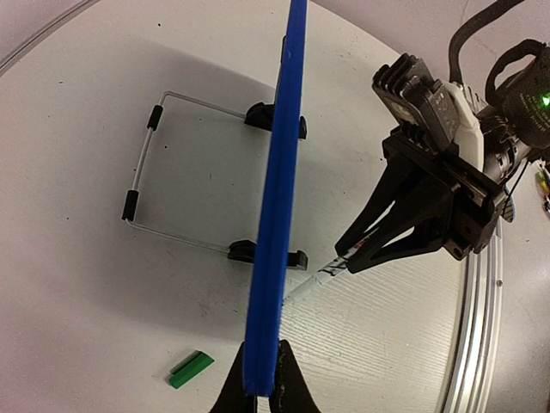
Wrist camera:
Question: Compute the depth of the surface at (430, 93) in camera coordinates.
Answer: Its depth is about 11.4 cm.

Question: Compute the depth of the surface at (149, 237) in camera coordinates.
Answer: Its depth is about 24.9 cm.

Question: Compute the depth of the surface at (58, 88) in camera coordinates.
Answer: Its depth is about 27.3 cm.

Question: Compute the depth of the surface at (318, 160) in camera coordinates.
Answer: Its depth is about 34.3 cm.

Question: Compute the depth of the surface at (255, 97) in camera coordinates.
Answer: Its depth is about 35.2 cm.

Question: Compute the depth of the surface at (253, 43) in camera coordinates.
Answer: Its depth is about 39.6 cm.

